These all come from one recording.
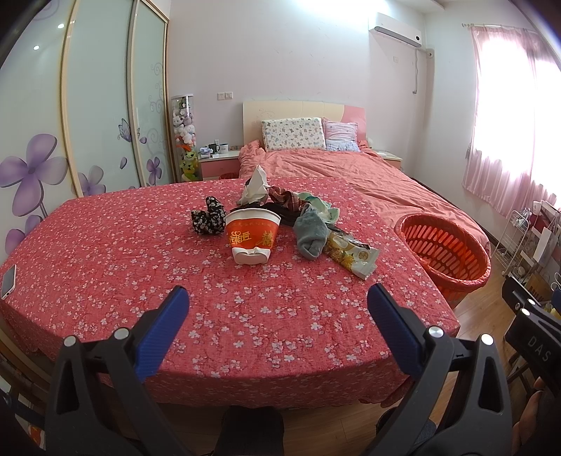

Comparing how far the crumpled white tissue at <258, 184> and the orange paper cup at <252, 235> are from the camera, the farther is the crumpled white tissue.
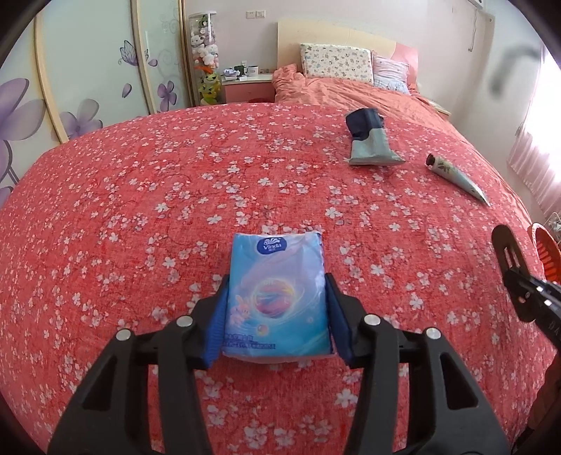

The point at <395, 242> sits 0.153 metres from the camera.
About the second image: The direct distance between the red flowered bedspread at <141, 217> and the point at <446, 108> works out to 3.281 metres.
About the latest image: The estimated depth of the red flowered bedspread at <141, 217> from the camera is 0.161 metres.
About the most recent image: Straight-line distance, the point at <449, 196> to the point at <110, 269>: 0.346 metres.
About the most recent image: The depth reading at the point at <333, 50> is 1.365 metres.
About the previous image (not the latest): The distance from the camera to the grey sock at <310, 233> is 0.349 metres.
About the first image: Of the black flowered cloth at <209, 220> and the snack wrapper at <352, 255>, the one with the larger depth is the black flowered cloth.
